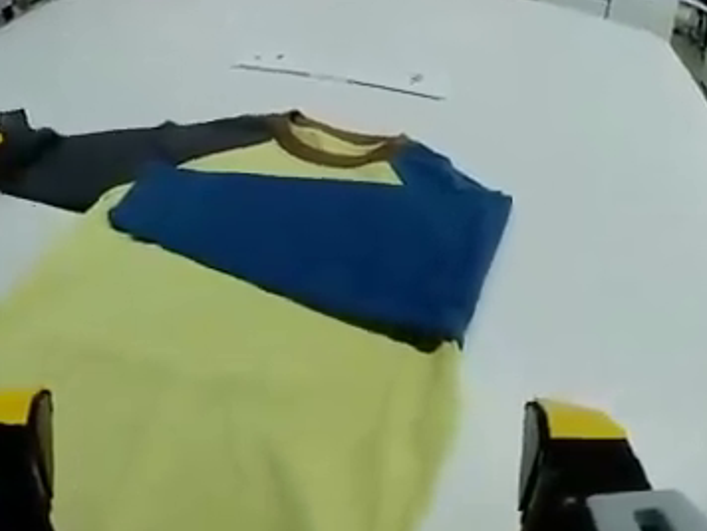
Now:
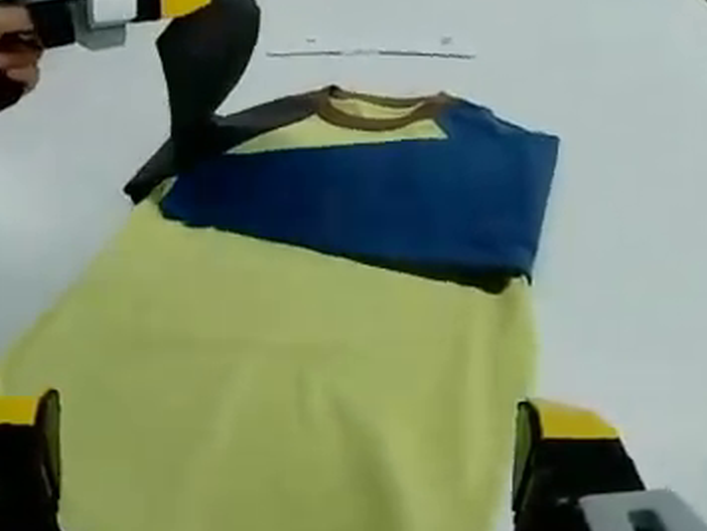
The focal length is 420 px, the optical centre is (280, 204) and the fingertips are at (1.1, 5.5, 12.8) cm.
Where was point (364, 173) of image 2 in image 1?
[314, 211]
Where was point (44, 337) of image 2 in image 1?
out of view
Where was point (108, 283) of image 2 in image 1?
[52, 285]
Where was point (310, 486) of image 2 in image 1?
[233, 518]
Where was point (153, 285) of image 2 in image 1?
[96, 297]
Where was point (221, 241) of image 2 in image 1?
[165, 261]
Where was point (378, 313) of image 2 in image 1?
[311, 358]
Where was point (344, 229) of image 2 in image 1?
[286, 267]
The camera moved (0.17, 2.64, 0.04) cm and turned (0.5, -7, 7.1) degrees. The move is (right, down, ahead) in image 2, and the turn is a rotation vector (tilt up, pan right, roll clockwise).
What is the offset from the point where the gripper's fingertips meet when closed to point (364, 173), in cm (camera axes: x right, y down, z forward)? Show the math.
In image 1: (314, 211)
Lens distortion: small
With the camera's turn undone = (314, 211) rotated by (-0.5, 7, -7.1) degrees = (367, 207)
Disparity in y = 207 - 173 = 34 px
Pixels from centre = 207 - 204 = 3 px
Depth = (focal length * move down - pixels from centre * move ahead) / disparity = (420 * 2.64 - 3 * 0.04) / 34 = (1108.8 - 0.12) / 34 = 1108.68 / 34 = 32.6 cm
Right of the camera = (x - centre x) * depth / focal length = (364 - 280) * 32.6 / 420 = 6.5 cm
Down from the camera = (y - centre y) * depth / focal length = (173 - 204) * 32.6 / 420 = -2.4 cm
Offset = (right, down, depth) - fingertips = (6.5, -2.4, 32.6) - (1.1, 5.5, 12.8) = (5.4, -7.9, 19.8) cm
Between the fingers? no
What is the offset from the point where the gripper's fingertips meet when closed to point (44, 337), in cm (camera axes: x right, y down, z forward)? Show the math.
In image 1: out of view, so can't triangulate
Depth: about 29.1 cm
Right of the camera: about -19.2 cm
Down from the camera: about 10.8 cm
Offset = (right, down, depth) - fingertips = (-19.2, 10.8, 29.1) - (1.1, 5.5, 12.8) = (-20.3, 5.3, 16.3) cm
Between the fingers? no
